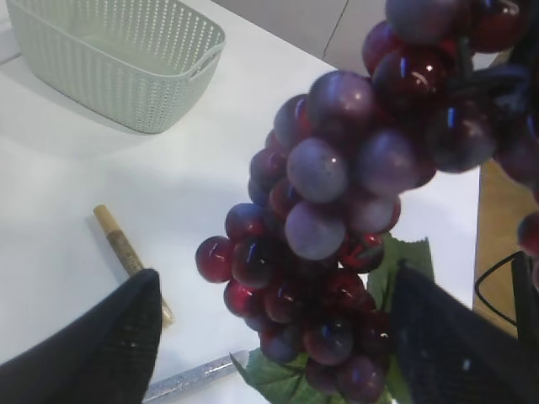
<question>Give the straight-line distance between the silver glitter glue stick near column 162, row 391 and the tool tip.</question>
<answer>22.8 centimetres</answer>
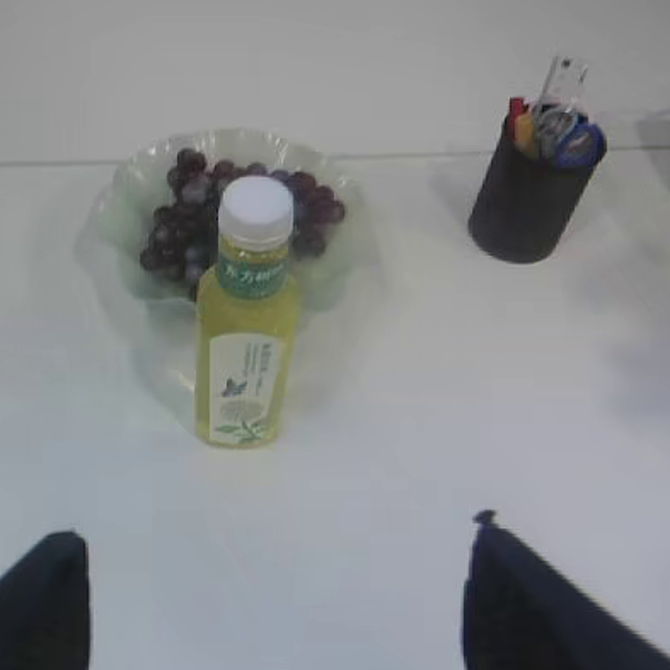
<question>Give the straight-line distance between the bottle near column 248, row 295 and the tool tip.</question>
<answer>36.5 centimetres</answer>
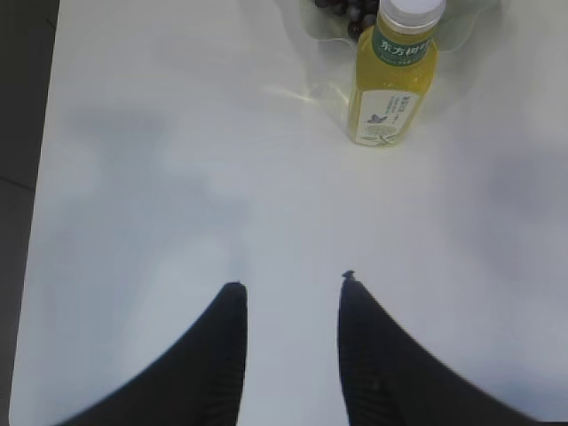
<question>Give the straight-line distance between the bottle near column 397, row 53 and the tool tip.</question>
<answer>24.2 centimetres</answer>
